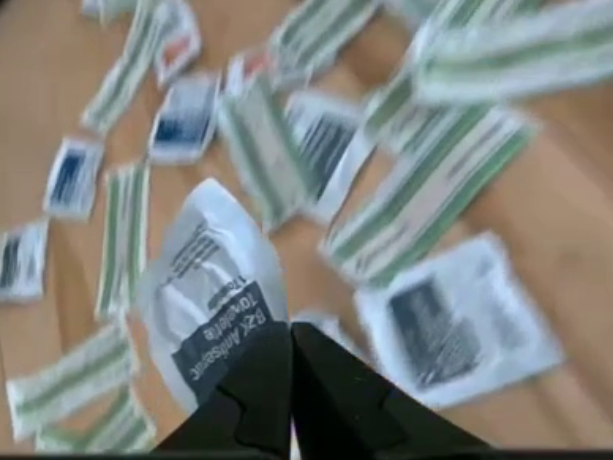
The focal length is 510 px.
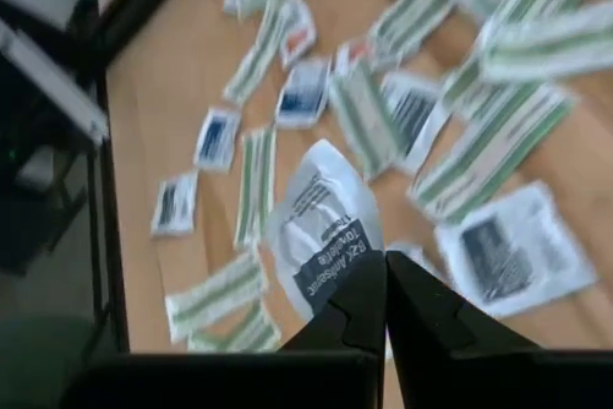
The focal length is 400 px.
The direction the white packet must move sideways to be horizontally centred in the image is left.
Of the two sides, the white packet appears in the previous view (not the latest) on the right.
